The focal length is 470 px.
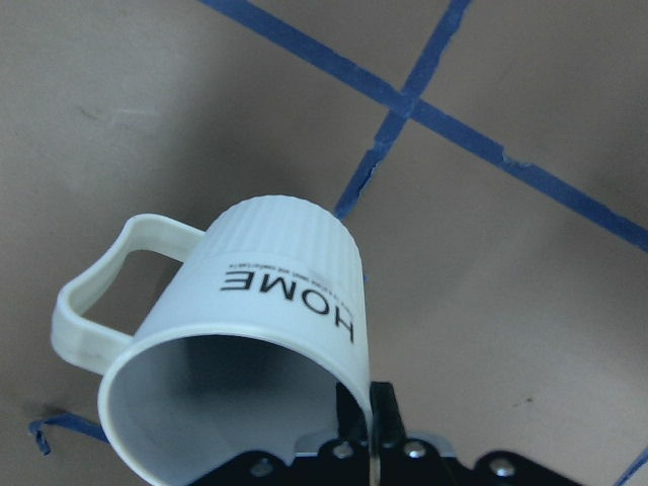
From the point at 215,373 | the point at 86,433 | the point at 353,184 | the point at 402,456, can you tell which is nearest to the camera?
the point at 402,456

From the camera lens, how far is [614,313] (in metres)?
0.258

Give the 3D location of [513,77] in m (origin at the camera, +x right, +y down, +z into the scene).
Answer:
(0.087, -0.078, 0.219)

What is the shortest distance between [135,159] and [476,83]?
16.5cm

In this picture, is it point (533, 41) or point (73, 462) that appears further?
point (73, 462)

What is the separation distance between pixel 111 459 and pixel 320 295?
8.24 inches

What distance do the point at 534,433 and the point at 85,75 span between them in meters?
0.309

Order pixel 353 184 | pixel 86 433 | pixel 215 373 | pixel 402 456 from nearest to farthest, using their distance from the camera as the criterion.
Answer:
pixel 402 456
pixel 215 373
pixel 353 184
pixel 86 433

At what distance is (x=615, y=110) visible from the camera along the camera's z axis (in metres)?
0.225

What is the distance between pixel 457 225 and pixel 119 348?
165mm

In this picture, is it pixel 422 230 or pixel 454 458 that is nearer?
pixel 454 458

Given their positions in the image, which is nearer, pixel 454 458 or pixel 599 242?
pixel 454 458

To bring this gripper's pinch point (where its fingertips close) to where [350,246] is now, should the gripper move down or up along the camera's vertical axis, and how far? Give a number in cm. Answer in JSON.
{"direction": "up", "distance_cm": 5.7}

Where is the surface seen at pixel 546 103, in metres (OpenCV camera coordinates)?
(0.105, -0.067, 0.223)

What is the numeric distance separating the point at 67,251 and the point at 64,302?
77 mm

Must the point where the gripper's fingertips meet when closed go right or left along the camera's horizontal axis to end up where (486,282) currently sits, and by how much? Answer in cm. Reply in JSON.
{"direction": "right", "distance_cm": 7.3}

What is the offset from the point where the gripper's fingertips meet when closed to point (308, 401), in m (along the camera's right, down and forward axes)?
(-0.020, 0.006, 0.031)

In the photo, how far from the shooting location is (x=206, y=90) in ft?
0.708

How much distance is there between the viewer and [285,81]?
0.709 ft

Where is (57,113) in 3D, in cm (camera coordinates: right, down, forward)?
(-12.5, -6.1, 21.7)

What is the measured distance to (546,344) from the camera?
0.861ft

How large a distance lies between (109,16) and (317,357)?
0.584 feet

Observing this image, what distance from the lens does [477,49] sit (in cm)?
21.5

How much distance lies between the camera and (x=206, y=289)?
0.138m

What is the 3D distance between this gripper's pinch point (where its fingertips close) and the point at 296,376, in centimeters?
5.1

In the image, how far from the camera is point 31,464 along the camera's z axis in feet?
0.898

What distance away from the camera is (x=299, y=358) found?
21.3 cm
